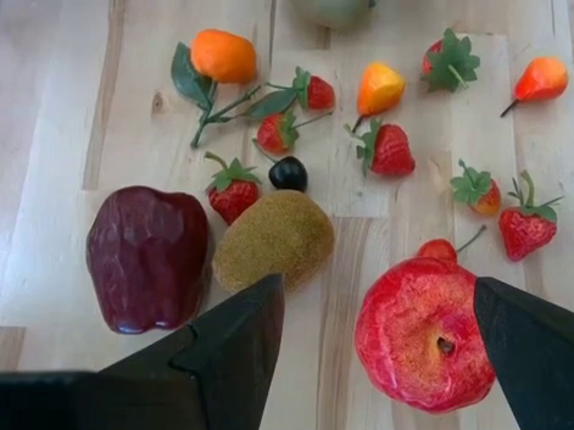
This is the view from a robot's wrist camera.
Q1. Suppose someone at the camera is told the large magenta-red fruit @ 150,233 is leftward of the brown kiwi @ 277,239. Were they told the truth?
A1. yes

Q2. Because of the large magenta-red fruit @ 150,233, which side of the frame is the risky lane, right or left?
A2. left

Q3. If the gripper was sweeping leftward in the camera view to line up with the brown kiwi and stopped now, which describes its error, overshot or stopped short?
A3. stopped short

